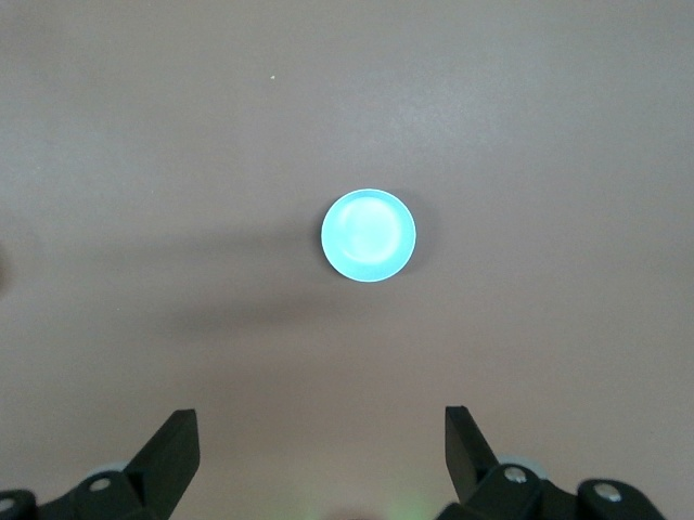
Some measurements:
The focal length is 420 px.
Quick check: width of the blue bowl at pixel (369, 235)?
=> The blue bowl at pixel (369, 235): about 128 millimeters.
